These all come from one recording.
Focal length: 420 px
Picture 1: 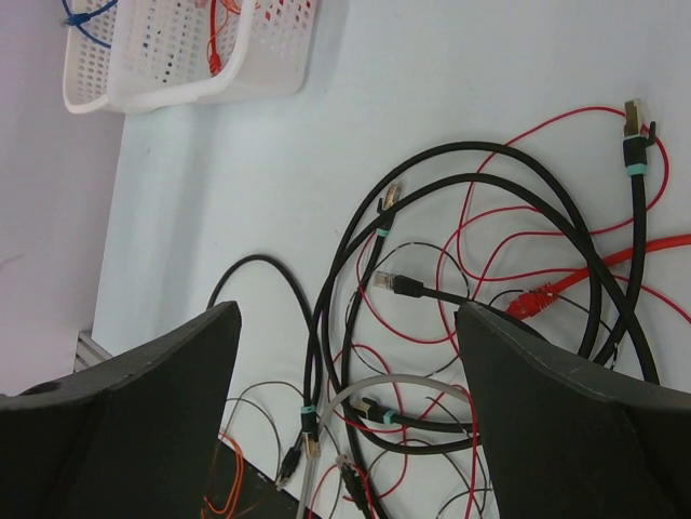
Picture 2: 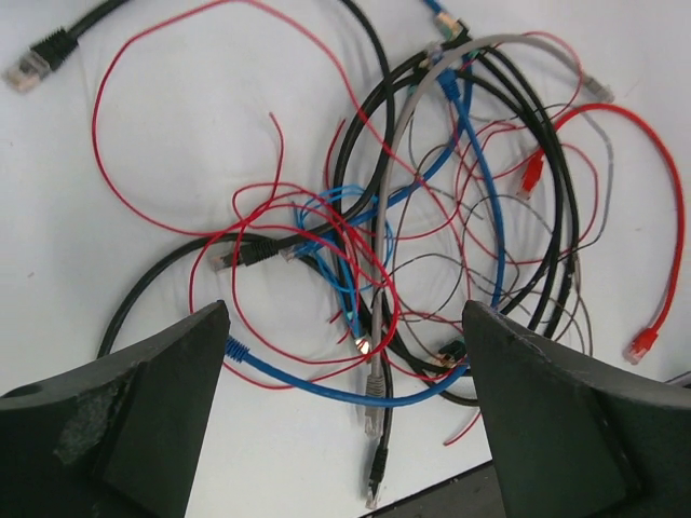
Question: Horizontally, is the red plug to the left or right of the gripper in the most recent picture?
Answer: Right.

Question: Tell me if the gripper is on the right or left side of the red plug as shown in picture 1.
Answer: Left.

